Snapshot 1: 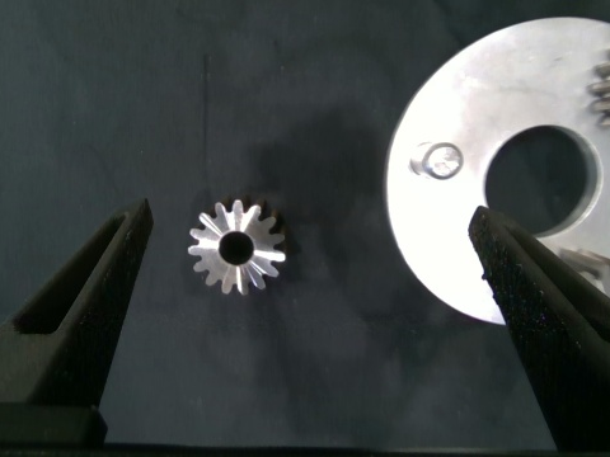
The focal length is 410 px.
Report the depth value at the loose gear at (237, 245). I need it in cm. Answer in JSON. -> {"answer_cm": 17.6}
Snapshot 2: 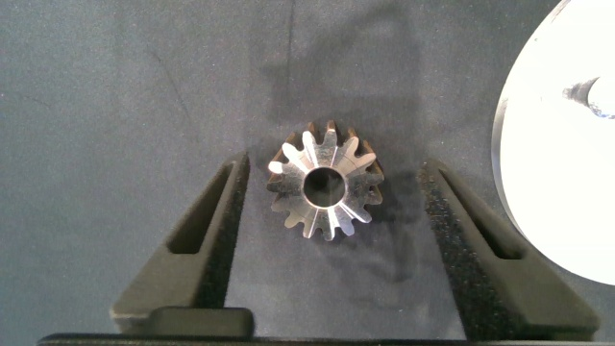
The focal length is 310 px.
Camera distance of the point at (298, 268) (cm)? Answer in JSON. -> {"answer_cm": 14.9}
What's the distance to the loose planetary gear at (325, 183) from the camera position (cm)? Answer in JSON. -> {"answer_cm": 11.9}
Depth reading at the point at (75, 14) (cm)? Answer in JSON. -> {"answer_cm": 12.1}
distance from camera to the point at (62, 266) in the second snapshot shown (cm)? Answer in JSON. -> {"answer_cm": 15.7}
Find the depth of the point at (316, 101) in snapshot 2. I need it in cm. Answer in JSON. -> {"answer_cm": 12.5}
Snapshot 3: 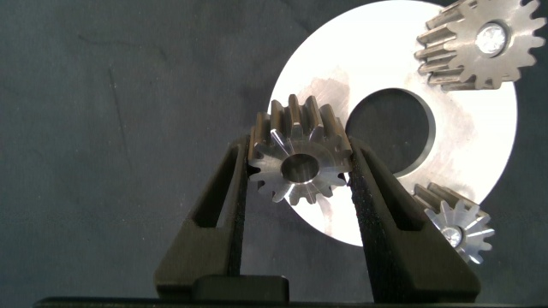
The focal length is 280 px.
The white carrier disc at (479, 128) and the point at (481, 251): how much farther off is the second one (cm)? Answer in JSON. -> {"answer_cm": 2.2}
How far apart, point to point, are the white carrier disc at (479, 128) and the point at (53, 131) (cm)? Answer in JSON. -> {"answer_cm": 24.0}
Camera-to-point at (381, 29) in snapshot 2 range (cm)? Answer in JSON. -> {"answer_cm": 11.6}
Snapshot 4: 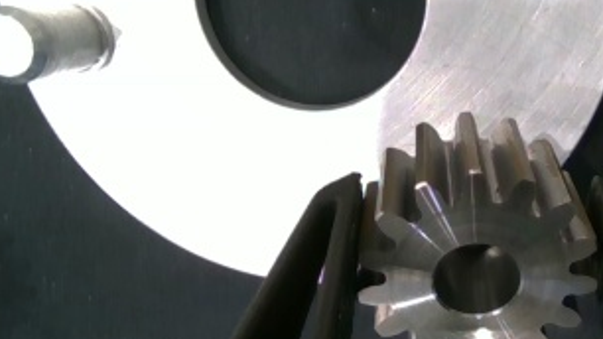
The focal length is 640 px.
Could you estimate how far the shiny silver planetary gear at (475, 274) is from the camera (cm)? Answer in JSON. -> {"answer_cm": 11.2}
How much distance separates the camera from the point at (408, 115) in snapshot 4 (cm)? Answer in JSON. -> {"answer_cm": 14.3}
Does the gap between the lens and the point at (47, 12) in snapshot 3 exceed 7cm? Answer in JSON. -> {"answer": true}
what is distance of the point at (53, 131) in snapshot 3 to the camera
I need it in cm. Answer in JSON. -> {"answer_cm": 16.0}
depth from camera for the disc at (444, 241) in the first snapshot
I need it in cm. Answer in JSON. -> {"answer_cm": 19.2}
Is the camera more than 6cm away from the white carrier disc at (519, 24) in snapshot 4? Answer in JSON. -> {"answer": true}
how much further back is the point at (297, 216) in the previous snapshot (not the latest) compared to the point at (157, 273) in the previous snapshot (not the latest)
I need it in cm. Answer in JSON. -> {"answer_cm": 10.3}
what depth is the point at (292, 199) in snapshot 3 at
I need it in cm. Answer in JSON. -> {"answer_cm": 11.8}
